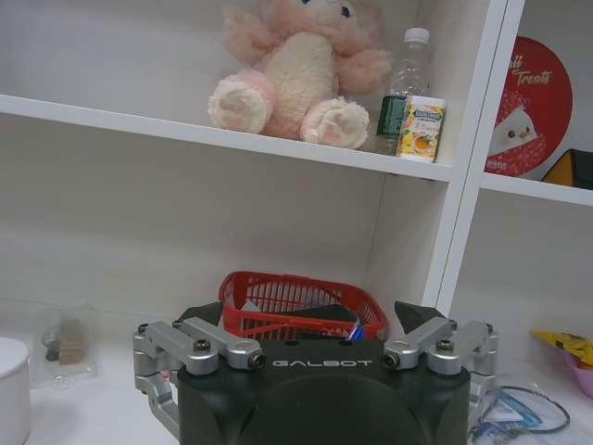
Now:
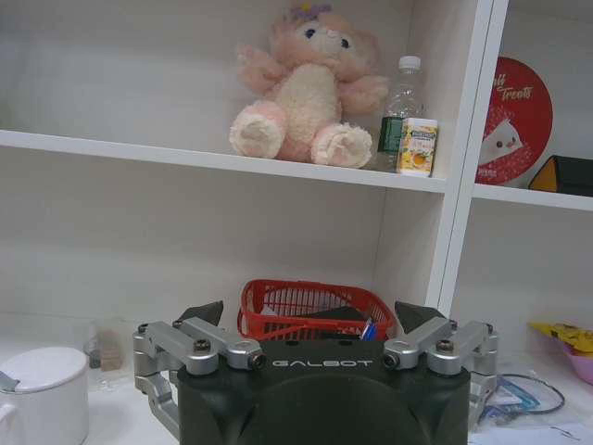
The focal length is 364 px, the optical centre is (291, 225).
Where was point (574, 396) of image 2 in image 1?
[580, 414]
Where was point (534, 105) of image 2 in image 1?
[552, 91]
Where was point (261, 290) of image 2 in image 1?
[244, 283]
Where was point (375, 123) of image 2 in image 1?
[375, 103]
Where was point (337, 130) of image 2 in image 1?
[331, 105]
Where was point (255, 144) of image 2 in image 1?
[236, 116]
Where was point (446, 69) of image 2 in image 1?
[457, 42]
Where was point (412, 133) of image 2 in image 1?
[416, 114]
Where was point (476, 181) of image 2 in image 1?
[485, 171]
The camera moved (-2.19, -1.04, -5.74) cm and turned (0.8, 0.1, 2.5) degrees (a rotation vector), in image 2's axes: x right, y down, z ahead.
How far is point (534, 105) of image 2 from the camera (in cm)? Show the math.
Match in image 1: (552, 91)
Lens distortion: small
With the camera's turn undone = (552, 91) rotated by (-0.8, -0.1, -2.5) degrees = (544, 86)
Disparity in y = 86 - 105 = -19 px
Pixels from centre = 86 - 225 = -139 px
Depth = (focal length · move down - pixels from centre · move ahead) / disparity = (364 · (-1.04) - (-139) · (-5.74)) / (-19) = (-378.56 - 797.86) / (-19) = -1176.42 / (-19) = 61.9 cm
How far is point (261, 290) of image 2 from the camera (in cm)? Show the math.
Match in image 1: (244, 283)
Lens distortion: small
With the camera's turn undone = (244, 283) rotated by (-0.8, -0.1, -2.5) degrees = (246, 290)
Disparity in x = 246 - 261 = -15 px
Pixels from centre = 246 - 291 = -45 px
Depth = (focal length · move right - pixels from centre · move ahead) / disparity = (364 · (-2.19) - (-45) · (-5.74)) / (-15) = (-797.16 - 258.3) / (-15) = -1055.46 / (-15) = 70.4 cm
